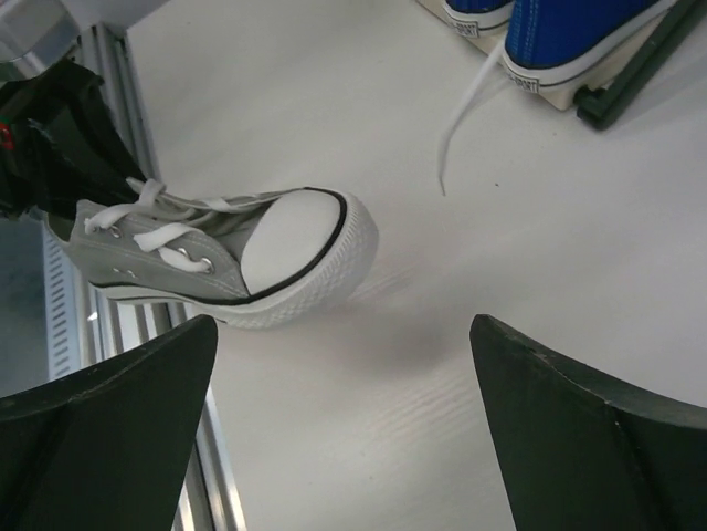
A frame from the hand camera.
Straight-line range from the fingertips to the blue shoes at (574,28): 28.3 cm.
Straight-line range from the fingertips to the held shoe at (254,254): 8.2 cm.
